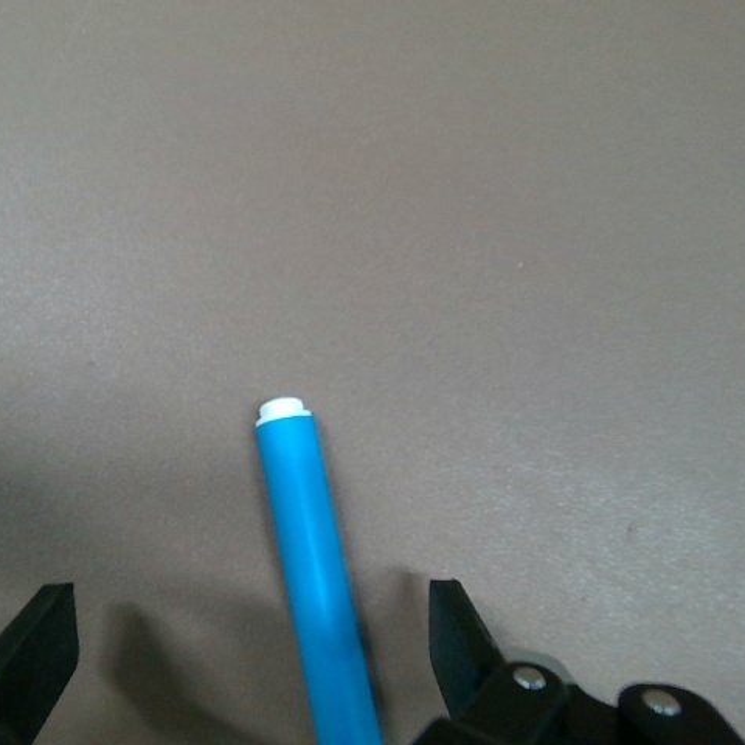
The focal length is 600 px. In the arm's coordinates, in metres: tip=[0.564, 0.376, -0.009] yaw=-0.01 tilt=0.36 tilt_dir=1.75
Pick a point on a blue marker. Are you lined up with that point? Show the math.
Blue marker: pixel (336, 671)
Going straight down, the gripper lands at: (252, 593)
Offset right in the picture ≈ 0.022 m
Offset up in the picture ≈ -0.017 m
Picture right, in the arm's axes = (cos(yaw), sin(yaw)) = (cos(-0.01), sin(-0.01)) = (1.000, -0.010)
Picture up, in the arm's axes = (-sin(yaw), cos(yaw)) = (0.010, 1.000)
Move = offset right × picture right + offset up × picture up = 0.022 × (1.000, -0.010) + (-0.017) × (0.010, 1.000) = (0.022, -0.017) m
New position = tip + move = (0.564, 0.376) + (0.022, -0.017) = (0.586, 0.359) m
Length of the move = √(0.022² + (-0.017)²) = 0.028 m
Lined up (within 0.02 m)? 0.028 ≥ 0.02, so no
